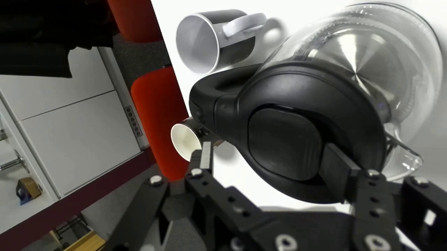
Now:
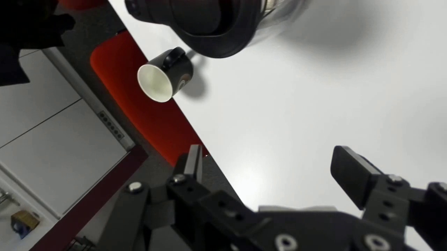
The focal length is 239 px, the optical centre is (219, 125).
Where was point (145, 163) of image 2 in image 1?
[154, 165]
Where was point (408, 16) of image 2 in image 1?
out of view
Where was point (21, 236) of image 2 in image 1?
[21, 202]
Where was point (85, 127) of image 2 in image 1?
[110, 117]
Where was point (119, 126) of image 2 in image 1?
[141, 124]
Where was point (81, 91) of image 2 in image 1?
[117, 84]
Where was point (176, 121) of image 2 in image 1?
hidden
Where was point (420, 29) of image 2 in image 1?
out of view
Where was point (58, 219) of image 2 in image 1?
[58, 198]
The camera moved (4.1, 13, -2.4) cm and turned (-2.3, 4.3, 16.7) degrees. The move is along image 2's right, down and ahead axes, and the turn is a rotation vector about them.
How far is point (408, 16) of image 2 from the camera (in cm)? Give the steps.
Same point in image 1: out of view, so can't triangulate
Estimated depth ~ 33.4 cm
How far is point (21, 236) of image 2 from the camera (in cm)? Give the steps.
Same point in image 1: (21, 202)
Lens distortion: small
With the camera's turn undone = (21, 202) rotated by (2.3, -4.3, -16.7) degrees = (24, 255)
Shift in y = 255 - 236 = 19 px
Pixels from centre = 255 - 125 = 130 px
Depth = (focal length * move down - pixels from centre * move ahead) / shift = (239 * 13 - 130 * (-2.4)) / 19 = (3107 - (-312)) / 19 = 3419 / 19 = 179.9 cm
